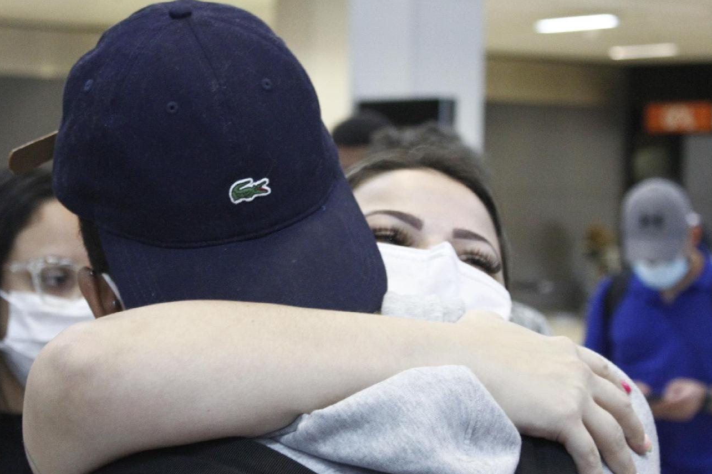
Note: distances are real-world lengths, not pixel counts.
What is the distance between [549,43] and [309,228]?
1396 cm

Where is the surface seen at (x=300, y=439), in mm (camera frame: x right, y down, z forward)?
(-37, 136, 791)

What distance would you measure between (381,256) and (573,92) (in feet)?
53.9

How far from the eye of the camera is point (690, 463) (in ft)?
12.1

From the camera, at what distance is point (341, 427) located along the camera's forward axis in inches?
30.9

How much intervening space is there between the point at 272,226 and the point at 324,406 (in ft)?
0.47

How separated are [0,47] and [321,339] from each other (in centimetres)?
1331

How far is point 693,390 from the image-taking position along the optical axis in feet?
11.8

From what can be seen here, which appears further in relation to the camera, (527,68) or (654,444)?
(527,68)

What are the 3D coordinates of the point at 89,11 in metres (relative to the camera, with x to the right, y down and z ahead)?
(-2.70, -2.29, 11.88)

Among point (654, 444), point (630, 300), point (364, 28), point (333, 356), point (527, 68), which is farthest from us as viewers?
point (527, 68)

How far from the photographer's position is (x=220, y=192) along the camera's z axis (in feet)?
2.77

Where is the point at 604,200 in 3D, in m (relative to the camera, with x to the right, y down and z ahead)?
(3.60, -0.53, 17.30)

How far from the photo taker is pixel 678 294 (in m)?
3.81

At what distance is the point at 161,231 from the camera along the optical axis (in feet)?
2.80

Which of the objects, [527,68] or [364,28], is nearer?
[364,28]

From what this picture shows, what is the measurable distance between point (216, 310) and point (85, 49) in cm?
1332

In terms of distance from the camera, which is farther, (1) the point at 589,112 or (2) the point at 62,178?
(1) the point at 589,112

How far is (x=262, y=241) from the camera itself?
2.89 ft

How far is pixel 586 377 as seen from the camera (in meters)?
0.99

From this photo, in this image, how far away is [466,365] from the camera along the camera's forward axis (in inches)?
35.5

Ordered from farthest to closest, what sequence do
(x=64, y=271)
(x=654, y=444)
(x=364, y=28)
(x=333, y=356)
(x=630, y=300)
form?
(x=364, y=28), (x=630, y=300), (x=64, y=271), (x=654, y=444), (x=333, y=356)

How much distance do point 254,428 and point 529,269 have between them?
1591 cm
